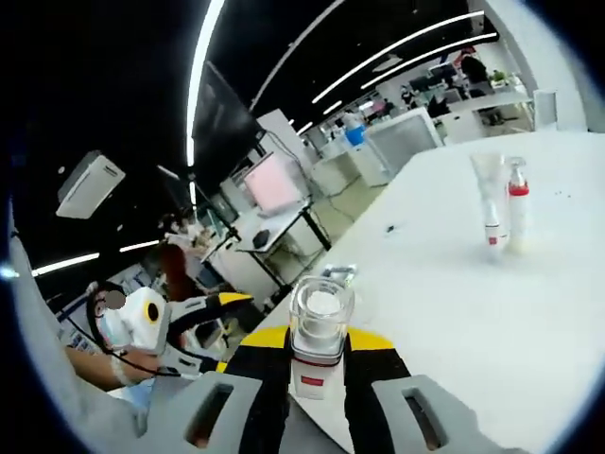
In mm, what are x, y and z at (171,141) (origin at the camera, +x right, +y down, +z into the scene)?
(-2392, -1607, 2401)

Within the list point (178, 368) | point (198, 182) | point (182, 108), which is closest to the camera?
point (178, 368)

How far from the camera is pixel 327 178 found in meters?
3.75

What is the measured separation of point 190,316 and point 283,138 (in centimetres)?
482.0

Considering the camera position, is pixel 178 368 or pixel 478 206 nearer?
pixel 178 368

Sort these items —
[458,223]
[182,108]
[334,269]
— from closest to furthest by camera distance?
[458,223] < [334,269] < [182,108]

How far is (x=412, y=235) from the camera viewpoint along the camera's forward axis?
456 mm

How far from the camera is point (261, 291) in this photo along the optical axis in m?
1.80

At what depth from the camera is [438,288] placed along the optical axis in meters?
0.29

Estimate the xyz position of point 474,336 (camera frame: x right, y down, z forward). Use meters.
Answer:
(0.220, 0.136, 0.186)

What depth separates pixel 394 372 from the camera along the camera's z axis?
0.202ft

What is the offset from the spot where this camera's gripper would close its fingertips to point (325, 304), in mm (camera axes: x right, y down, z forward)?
(-7, -26, -42)

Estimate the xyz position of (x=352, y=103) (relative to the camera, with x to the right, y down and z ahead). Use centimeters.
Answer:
(103.4, -377.2, 463.9)

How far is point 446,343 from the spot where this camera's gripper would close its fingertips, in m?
0.21

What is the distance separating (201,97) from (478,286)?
38.55 inches

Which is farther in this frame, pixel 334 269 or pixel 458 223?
pixel 334 269

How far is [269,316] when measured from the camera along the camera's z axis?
523mm

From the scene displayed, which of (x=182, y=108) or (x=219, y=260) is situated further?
(x=182, y=108)

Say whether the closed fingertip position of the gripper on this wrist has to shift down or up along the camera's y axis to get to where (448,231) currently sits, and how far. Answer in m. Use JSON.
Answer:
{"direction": "up", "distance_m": 0.070}

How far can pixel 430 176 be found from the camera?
64.8 centimetres

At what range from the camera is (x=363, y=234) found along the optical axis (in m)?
0.60

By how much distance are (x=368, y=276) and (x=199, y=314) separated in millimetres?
347

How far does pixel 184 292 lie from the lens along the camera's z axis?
50.47 inches

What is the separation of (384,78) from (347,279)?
6.05 meters

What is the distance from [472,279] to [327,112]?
569.6cm

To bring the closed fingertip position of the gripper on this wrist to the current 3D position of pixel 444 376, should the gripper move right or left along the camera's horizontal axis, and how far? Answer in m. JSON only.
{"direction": "right", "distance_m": 0.157}
